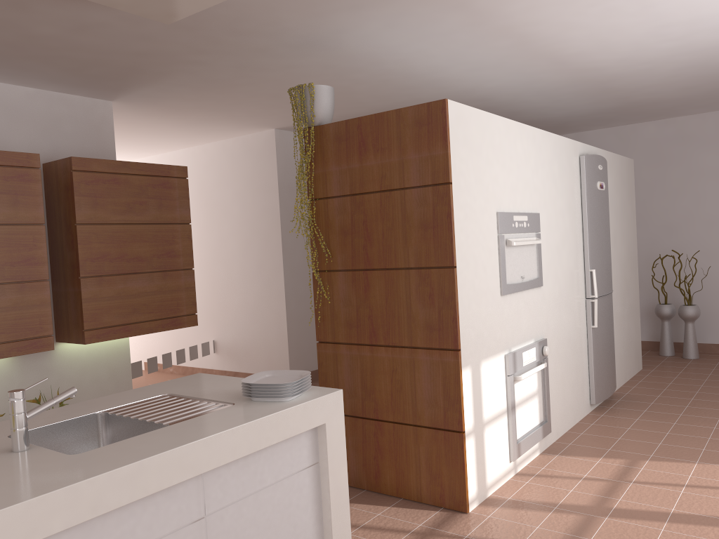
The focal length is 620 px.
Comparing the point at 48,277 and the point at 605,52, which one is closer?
the point at 48,277

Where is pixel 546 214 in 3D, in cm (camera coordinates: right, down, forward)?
(120, -35, 399)

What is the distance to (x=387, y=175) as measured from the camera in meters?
3.16

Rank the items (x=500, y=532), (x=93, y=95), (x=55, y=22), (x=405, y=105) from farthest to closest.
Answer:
(x=405, y=105) → (x=93, y=95) → (x=55, y=22) → (x=500, y=532)

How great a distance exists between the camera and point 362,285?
330 centimetres

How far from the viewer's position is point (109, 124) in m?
4.56

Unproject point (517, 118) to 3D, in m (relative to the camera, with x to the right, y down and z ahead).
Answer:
(1.57, -1.49, 6.17)

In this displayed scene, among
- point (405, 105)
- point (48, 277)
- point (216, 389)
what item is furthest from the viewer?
point (405, 105)

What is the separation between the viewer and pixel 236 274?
6.39 meters

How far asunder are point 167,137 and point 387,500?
4308 millimetres

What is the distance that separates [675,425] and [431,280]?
2331 mm

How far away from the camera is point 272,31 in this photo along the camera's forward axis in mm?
3321

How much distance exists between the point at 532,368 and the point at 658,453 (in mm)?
893

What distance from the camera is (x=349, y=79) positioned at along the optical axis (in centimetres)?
437

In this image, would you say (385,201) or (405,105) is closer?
(385,201)

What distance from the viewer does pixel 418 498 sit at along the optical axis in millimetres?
3176

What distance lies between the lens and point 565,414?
13.7 feet

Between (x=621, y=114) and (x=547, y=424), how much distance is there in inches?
149

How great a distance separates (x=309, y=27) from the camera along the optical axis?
3301mm

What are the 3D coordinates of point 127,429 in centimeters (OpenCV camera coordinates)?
(-79, 54, 212)

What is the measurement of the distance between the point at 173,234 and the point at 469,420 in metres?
2.61

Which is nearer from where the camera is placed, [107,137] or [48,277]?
[48,277]

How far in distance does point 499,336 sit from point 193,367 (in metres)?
4.44
